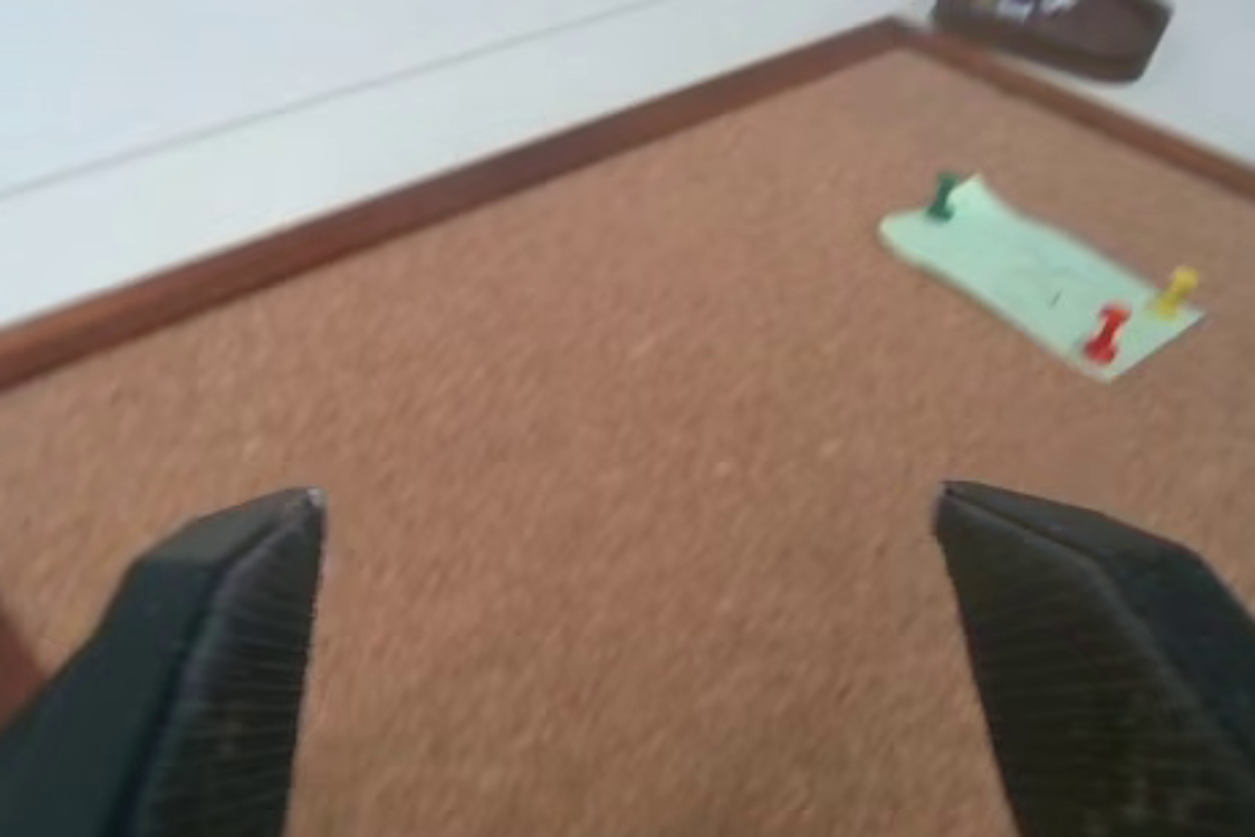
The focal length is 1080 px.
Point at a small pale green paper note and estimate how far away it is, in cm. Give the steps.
Position in the image: (1020, 267)
Opposite edges: (922, 209), (1154, 349)
Size in pixels = sqrt((1154 - 922)^2 + (349 - 209)^2) = 271 px
Real size ≈ 7.3 cm
Depth = focal length * real size / size in pixels = 1080 * 7.3 / 271 = 29.1 cm
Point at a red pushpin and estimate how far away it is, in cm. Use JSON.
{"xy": [1104, 343], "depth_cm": 26.0}
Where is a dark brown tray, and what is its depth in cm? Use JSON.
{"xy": [1055, 17], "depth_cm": 44.2}
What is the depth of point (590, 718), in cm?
17.8
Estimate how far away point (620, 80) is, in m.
0.382
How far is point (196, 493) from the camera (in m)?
0.208
